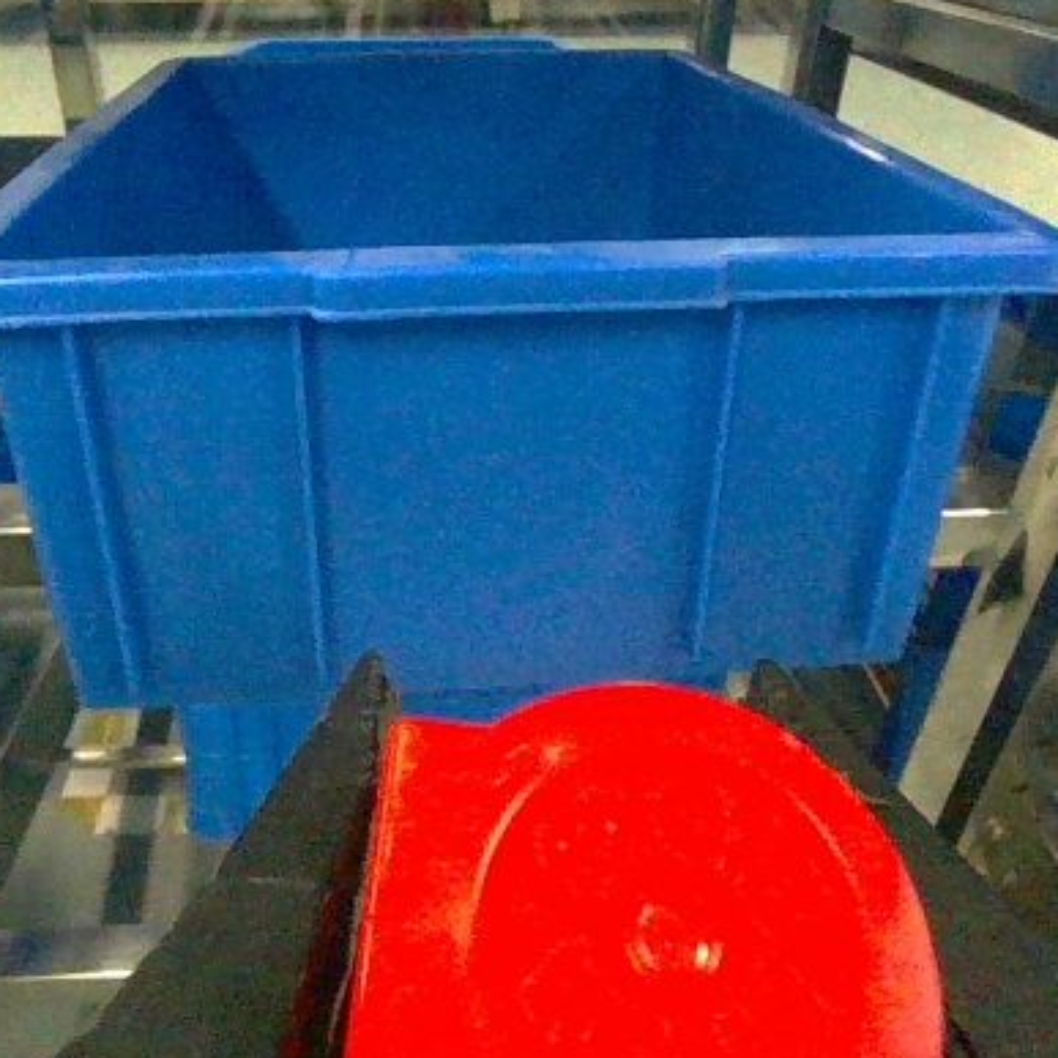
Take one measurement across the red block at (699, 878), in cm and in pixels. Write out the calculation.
Physical size ≈ 3.2 cm
Edge pixels: (367, 878), (911, 878)
Size in pixels = 911 - 367 = 544 px
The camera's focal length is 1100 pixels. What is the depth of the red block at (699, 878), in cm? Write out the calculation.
Distance from the camera = focal length · physical size / size in pixels = 1100 · 3.2 / 544 = 6.5 cm
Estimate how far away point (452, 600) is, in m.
0.380
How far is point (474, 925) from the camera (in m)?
0.061
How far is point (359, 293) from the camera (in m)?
0.304
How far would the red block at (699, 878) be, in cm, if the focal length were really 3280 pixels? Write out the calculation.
Distance from the camera = focal length · physical size / size in pixels = 3280 · 3.2 / 544 = 19.3 cm
